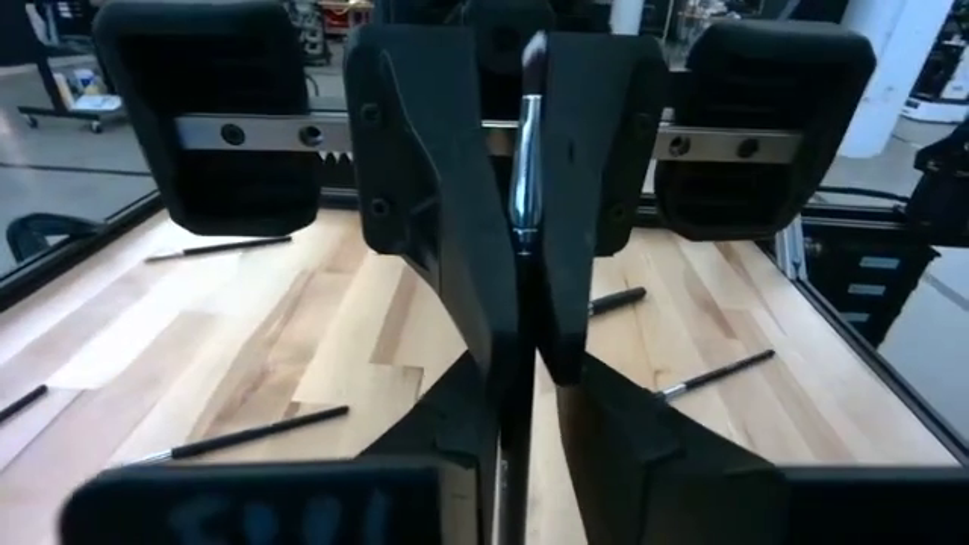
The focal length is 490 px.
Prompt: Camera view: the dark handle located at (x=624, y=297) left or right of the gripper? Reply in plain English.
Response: Pretty sure it's right.

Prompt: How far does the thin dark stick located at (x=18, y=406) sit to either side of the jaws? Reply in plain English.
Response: Maybe 32.2 centimetres to the left.

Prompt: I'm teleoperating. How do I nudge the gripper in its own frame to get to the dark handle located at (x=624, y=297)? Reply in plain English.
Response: The hand-frame displacement from the fingertips to the dark handle located at (x=624, y=297) is 11.6 centimetres to the right, 12.0 centimetres down and 33.0 centimetres forward.

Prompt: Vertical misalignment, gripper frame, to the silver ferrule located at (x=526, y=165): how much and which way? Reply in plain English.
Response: Move 4.2 centimetres up.

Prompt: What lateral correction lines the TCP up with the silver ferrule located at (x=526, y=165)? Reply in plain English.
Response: Should be 0.2 centimetres to the left.

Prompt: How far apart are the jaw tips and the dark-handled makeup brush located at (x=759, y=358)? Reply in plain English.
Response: Around 36.3 centimetres to the dark-handled makeup brush located at (x=759, y=358).

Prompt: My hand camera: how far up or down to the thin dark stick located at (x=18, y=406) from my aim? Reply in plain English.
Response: Go 13.5 centimetres down.

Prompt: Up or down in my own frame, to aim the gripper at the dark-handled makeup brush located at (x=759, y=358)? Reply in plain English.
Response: To aim directly at the dark-handled makeup brush located at (x=759, y=358), the end effector must shift, in its own frame, down.

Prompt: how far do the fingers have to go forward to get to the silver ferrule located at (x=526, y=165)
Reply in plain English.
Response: Around 0.8 centimetres to go.

